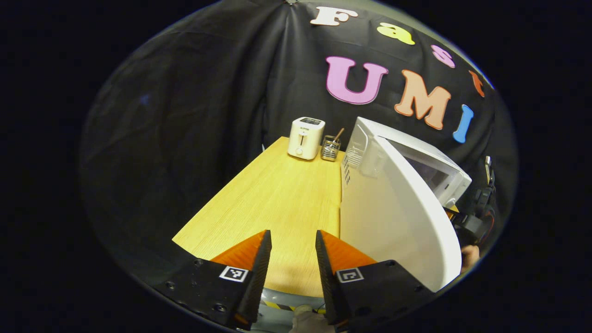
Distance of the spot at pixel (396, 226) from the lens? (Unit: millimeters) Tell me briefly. 126 millimetres from the camera.
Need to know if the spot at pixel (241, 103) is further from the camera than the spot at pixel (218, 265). Yes
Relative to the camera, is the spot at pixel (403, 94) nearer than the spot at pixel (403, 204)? No
